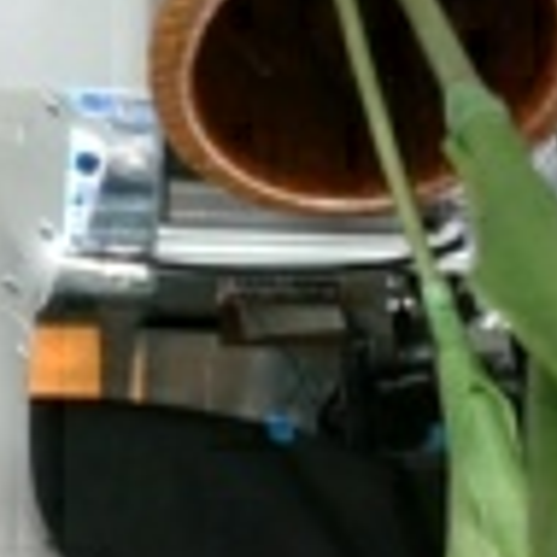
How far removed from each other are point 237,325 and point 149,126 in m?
1.23

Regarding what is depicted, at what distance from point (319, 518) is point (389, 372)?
112.5 cm

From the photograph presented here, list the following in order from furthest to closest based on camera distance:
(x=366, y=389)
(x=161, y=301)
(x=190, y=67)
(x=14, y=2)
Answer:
(x=161, y=301) → (x=366, y=389) → (x=14, y=2) → (x=190, y=67)

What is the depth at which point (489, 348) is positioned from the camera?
6.650 feet

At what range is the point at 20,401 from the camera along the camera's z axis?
0.47 m

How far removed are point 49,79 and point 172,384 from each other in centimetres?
194.4

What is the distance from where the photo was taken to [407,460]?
1.26 m

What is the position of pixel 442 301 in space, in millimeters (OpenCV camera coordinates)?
(38, 5, 205)

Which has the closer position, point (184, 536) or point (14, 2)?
point (14, 2)

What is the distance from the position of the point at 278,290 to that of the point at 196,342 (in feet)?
2.06

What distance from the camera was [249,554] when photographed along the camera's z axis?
1.17 meters

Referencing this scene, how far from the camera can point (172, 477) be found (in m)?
1.18

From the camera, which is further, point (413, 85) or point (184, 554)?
point (184, 554)

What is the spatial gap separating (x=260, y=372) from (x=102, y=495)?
1165mm

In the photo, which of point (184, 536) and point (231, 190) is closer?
point (231, 190)

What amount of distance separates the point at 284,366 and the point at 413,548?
3.804ft

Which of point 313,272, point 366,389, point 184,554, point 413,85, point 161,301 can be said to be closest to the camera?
point 413,85

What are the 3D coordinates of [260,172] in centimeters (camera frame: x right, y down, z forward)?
(-0.4, -2.4, 20.3)

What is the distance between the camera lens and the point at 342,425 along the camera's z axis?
188.1cm

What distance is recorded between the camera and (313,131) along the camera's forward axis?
0.22 meters

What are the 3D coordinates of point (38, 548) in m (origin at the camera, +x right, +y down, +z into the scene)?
(-0.116, 0.131, 0.434)

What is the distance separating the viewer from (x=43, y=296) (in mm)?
513

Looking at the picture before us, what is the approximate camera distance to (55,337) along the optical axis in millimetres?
2278
